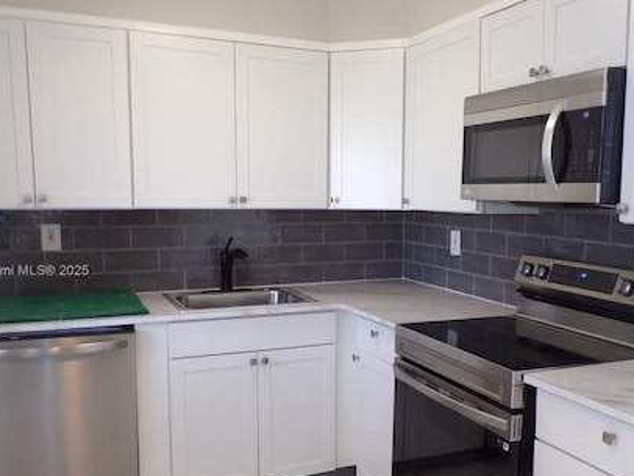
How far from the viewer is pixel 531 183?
6.83 feet

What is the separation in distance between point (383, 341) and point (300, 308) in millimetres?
457

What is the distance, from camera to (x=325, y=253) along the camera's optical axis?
3.55 m

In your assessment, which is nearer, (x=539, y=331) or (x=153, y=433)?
(x=539, y=331)

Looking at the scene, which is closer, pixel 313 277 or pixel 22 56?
pixel 22 56

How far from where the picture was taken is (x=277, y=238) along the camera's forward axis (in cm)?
347

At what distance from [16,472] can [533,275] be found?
7.10 ft

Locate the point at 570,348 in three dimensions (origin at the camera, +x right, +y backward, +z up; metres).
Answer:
(0.85, -2.05, -0.37)

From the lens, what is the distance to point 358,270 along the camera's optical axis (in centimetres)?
361

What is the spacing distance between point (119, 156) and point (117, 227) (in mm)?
416

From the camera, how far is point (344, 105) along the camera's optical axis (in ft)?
10.5

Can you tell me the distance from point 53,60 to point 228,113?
738mm

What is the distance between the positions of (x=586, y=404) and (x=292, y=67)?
2.21 m

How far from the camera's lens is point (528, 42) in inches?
86.8

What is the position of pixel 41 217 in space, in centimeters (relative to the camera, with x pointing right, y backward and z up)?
(-125, -307, 9)

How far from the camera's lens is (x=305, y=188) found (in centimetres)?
322

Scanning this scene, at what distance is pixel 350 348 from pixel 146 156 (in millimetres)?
1266

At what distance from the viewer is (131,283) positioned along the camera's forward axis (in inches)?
127

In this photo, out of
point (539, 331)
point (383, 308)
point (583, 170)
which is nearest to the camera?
point (583, 170)

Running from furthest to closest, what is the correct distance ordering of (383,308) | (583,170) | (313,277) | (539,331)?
(313,277)
(383,308)
(539,331)
(583,170)

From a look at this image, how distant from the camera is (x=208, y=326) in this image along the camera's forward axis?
2.79 metres

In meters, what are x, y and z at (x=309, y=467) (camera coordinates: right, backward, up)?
(-0.03, -2.99, -1.09)

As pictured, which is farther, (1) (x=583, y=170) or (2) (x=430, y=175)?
(2) (x=430, y=175)
